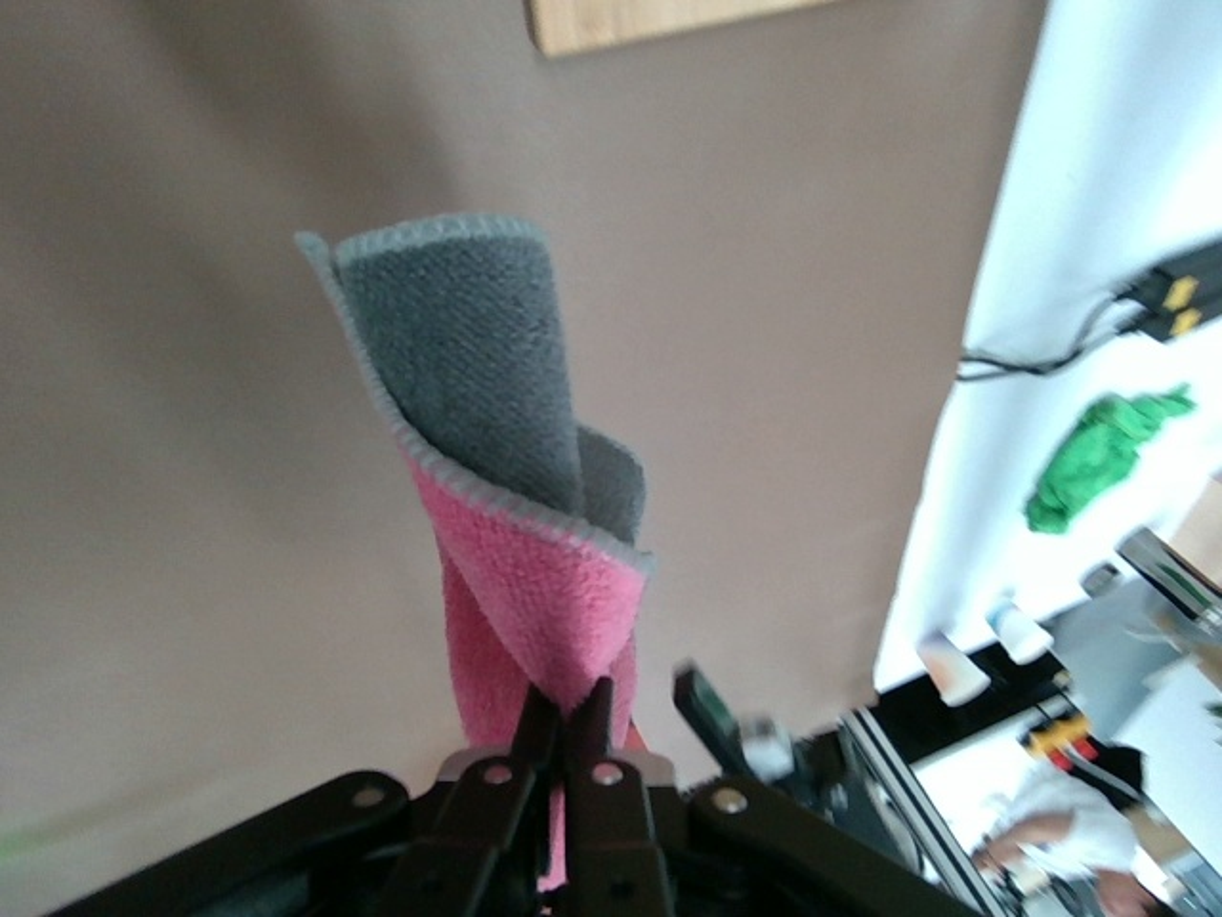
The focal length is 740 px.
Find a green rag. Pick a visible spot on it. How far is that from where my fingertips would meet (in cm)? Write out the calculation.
Where the fingertips would meet: at (570, 746), depth ≈ 16.4 cm
Green rag: at (1096, 457), depth ≈ 89.2 cm
Ahead = object depth - fingertip depth = 89.2 - 16.4 = 72.8 cm
Right of the fingertips ≈ 59.3 cm
Down from the fingertips ≈ -7.3 cm
Straight-line distance = √(ahead² + right² + down²) = √(72.8² + 59.3² + (-7.3)²) = 94.2 cm
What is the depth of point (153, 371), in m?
0.421
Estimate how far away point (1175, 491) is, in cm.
110.4
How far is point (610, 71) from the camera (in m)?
0.405
